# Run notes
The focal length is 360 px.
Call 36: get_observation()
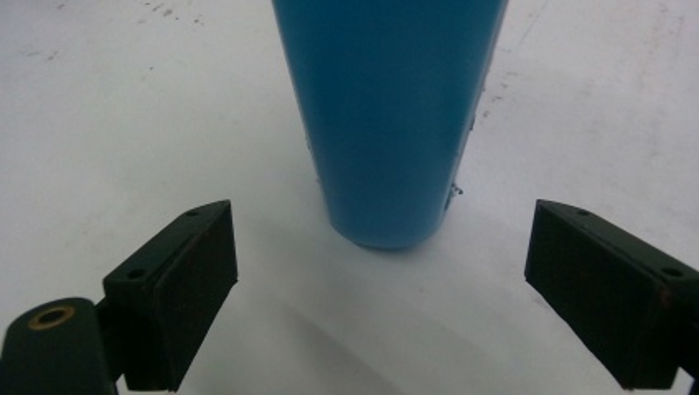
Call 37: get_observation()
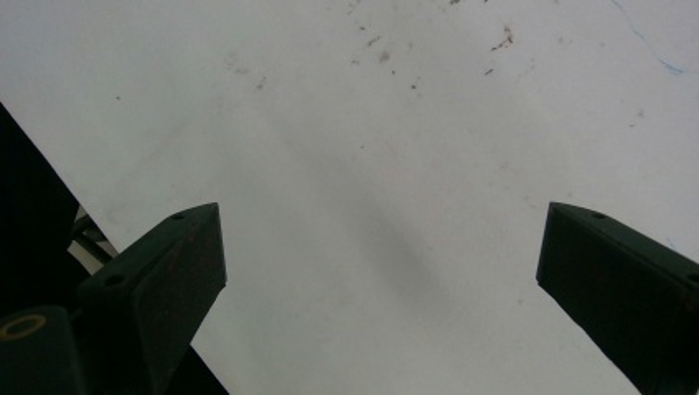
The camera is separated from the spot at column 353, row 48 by 0.193 m.
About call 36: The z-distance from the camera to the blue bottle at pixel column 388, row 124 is 0.068 m.
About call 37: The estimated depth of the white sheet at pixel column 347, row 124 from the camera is 0.195 m.
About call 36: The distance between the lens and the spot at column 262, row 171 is 0.151 m.
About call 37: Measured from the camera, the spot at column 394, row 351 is 0.202 m away.
